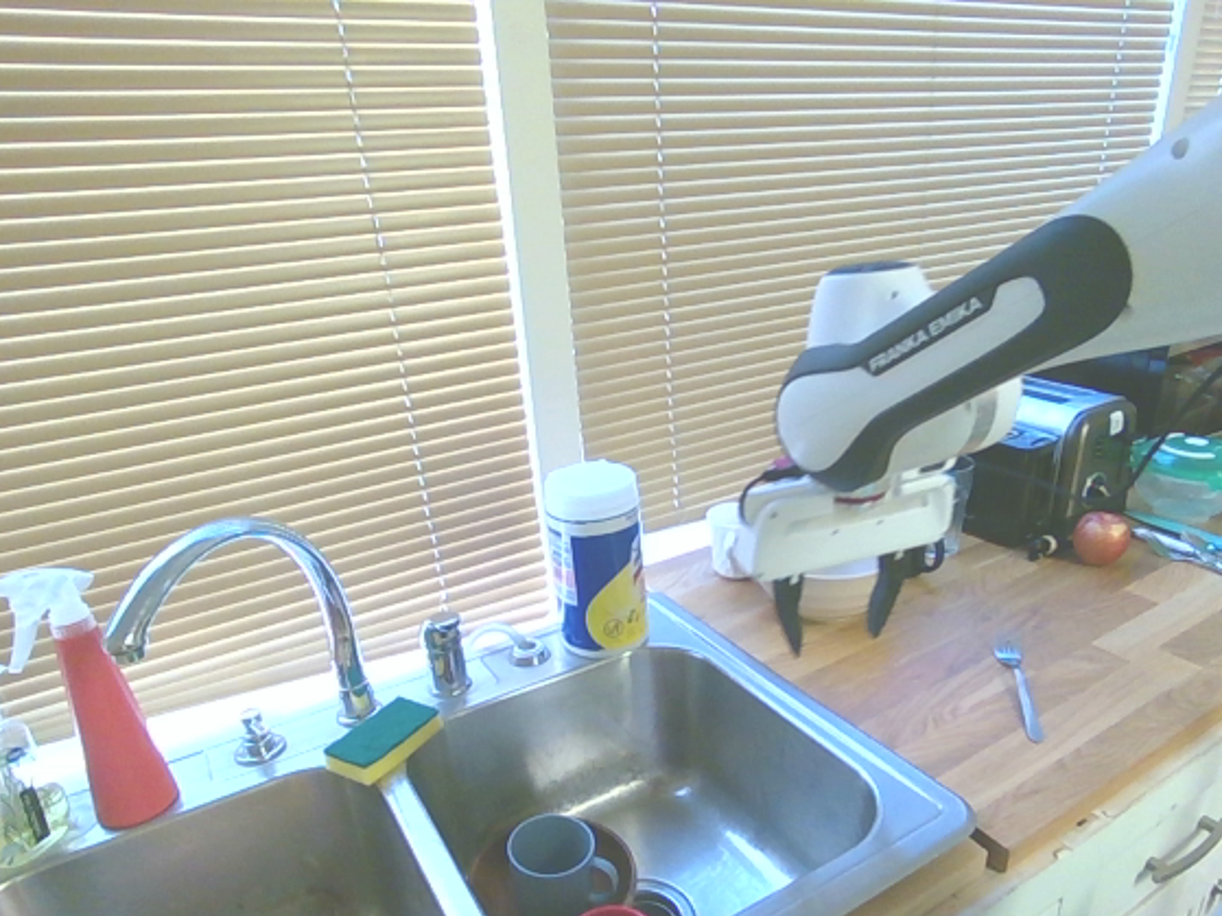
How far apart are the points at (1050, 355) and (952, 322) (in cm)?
5.4
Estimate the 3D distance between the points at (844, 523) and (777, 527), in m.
0.066
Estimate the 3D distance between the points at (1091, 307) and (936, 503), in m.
0.362
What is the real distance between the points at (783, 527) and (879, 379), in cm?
22.6
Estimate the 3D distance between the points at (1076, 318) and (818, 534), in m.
0.339
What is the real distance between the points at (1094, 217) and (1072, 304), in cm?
4.2
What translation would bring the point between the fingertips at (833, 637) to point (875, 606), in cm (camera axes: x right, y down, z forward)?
3.8, -3.0, -0.6
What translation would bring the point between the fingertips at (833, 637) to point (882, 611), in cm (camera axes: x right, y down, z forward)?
4.3, -2.6, -1.0
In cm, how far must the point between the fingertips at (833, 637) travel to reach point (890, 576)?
8.0
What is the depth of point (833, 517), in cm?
73.3
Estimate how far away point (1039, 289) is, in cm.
42.7
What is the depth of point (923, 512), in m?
0.761
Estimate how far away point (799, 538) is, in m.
0.727
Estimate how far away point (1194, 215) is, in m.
0.386
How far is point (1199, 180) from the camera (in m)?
0.383
